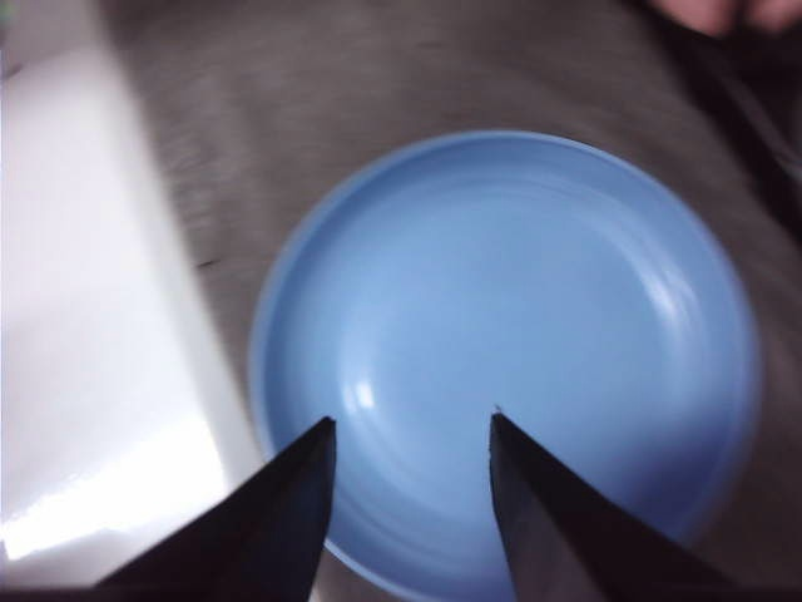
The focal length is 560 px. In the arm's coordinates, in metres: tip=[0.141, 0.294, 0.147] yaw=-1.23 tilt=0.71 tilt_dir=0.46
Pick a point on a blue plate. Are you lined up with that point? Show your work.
Blue plate: pixel (516, 272)
Spot straight below the gripper: (438, 463)
Gap right in the picture ~ 0.036 m
Gap up in the picture ~ 0.083 m
Picture right, in the arm's axes = (cos(yaw), sin(yaw)) = (cos(-1.23), sin(-1.23)) = (0.334, -0.942)
Picture up, in the arm's axes = (-sin(yaw), cos(yaw)) = (0.942, 0.334)
Move = gap right * picture right + gap up * picture up = 0.036 * (0.334, -0.942) + 0.083 * (0.942, 0.334) = (0.090, -0.006) m
Target = tip + move = (0.141, 0.294) + (0.090, -0.006) = (0.231, 0.288) m
Distance to move = sqrt(0.090**2 + (-0.006)**2) = 0.090 m
Lined up (within 0.02 m)? 0.090 >= 0.02, so no
